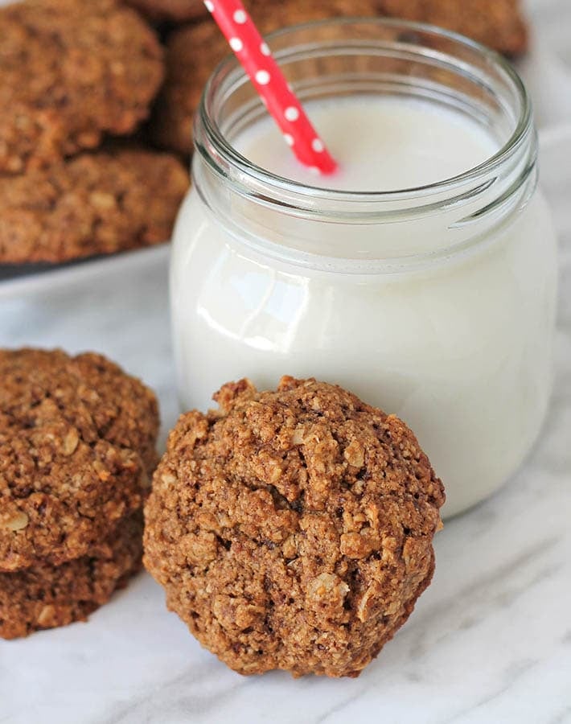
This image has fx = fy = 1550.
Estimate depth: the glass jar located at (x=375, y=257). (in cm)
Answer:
Close to 31.1 cm.
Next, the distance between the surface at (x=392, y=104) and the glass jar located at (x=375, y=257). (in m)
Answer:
Just about 0.065 m.
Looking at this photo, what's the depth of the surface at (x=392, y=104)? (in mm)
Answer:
I'd say 362 mm.
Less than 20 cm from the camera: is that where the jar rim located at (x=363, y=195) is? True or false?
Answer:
false
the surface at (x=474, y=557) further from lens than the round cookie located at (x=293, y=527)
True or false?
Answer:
true
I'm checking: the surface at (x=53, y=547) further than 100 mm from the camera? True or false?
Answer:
true
